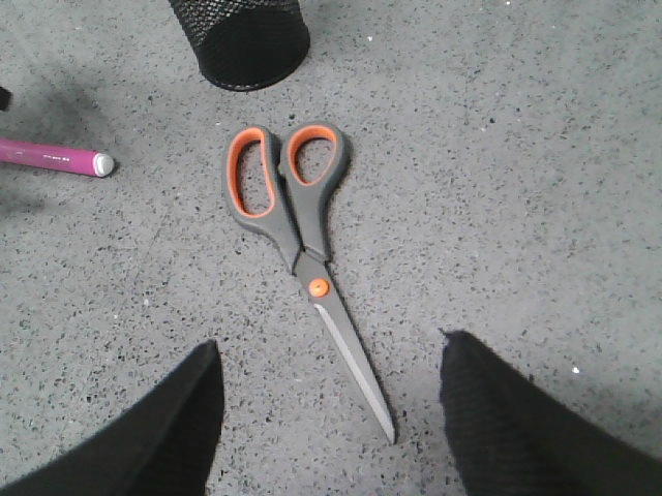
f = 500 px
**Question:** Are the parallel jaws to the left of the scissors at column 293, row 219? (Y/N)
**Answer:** N.

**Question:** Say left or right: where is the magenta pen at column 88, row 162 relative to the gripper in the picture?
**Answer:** Left.

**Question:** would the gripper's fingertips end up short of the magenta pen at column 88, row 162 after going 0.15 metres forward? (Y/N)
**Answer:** Y.

